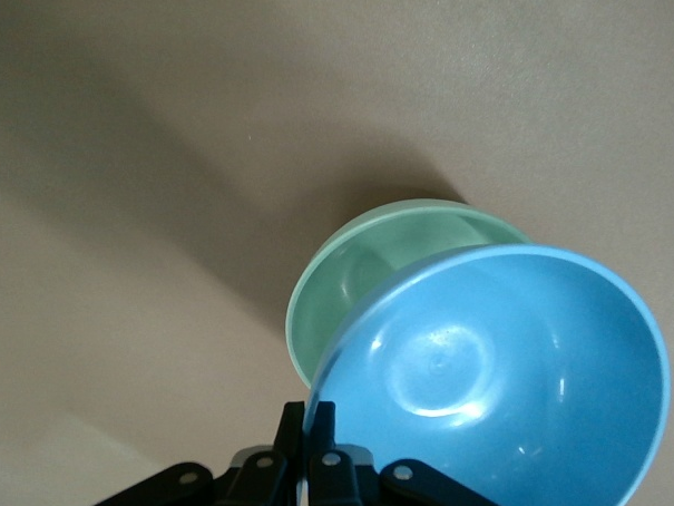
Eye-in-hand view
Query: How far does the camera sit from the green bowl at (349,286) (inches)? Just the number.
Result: 9.5
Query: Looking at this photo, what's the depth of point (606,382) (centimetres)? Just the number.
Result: 16.5
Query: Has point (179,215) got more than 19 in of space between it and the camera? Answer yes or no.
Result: no
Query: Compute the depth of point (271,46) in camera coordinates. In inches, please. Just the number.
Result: 8.0
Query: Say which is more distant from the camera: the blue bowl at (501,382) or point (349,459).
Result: blue bowl at (501,382)
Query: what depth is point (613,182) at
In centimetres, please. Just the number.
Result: 23.3
